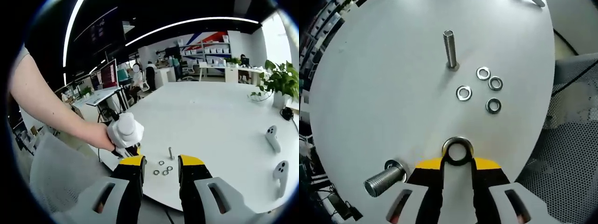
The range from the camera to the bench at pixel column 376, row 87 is fifteen centimetres.
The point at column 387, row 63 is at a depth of fifteen centimetres.
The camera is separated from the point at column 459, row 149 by thirteen centimetres.
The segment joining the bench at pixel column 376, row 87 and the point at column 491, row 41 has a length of twenty centimetres.
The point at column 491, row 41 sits fourteen centimetres from the camera.
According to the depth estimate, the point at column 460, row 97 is thirteen centimetres from the camera.
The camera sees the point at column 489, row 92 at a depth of thirteen centimetres.
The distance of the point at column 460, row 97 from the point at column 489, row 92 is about four centimetres.
